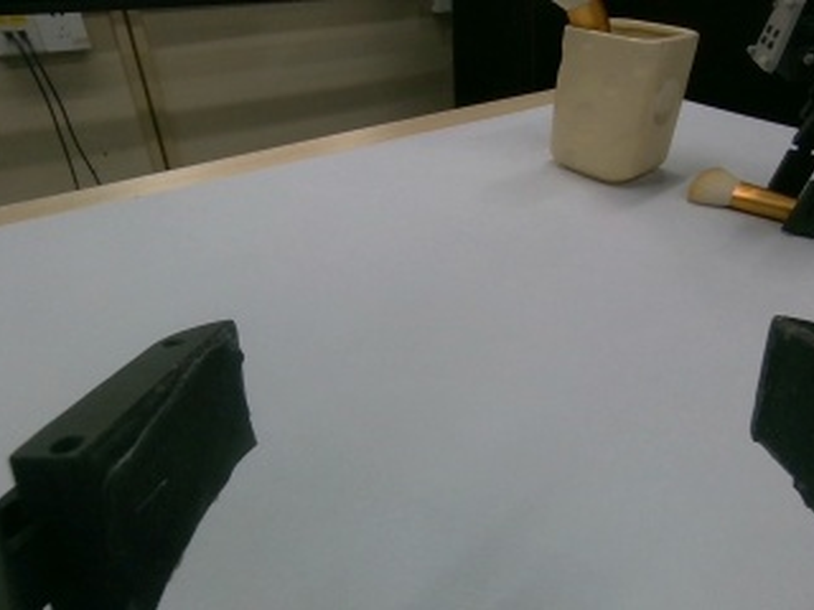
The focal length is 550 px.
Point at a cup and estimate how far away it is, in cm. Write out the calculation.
Location: (627, 64)
Edge pixels: (555, 91), (676, 109)
Size in the image = sqrt((676 - 555)^2 + (109 - 91)^2) = 122 px
Actual size ≈ 9.3 cm
Distance from the camera = focal length * actual size / size in the image = 550 * 9.3 / 122 = 41.9 cm
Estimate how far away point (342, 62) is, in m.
1.623
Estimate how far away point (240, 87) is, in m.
1.472
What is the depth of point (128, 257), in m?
0.331
